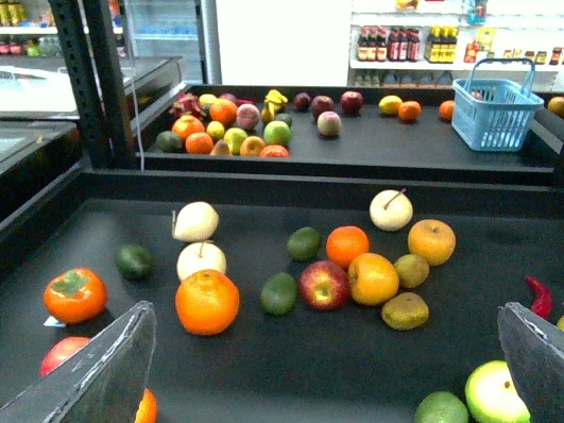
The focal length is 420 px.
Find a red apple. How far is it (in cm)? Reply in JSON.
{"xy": [323, 285], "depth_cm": 68.6}
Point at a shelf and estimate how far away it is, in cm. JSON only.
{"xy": [300, 377], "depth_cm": 59.4}
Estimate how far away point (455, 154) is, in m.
1.54
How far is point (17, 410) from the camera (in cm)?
6.7
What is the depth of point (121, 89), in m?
0.99
